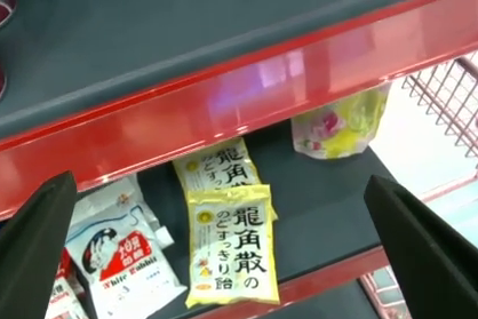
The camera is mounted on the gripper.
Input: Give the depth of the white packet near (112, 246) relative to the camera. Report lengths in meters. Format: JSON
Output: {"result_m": 0.576}
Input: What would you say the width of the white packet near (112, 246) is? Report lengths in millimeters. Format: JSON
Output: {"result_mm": 118}
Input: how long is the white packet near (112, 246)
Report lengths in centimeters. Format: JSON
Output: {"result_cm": 17.7}
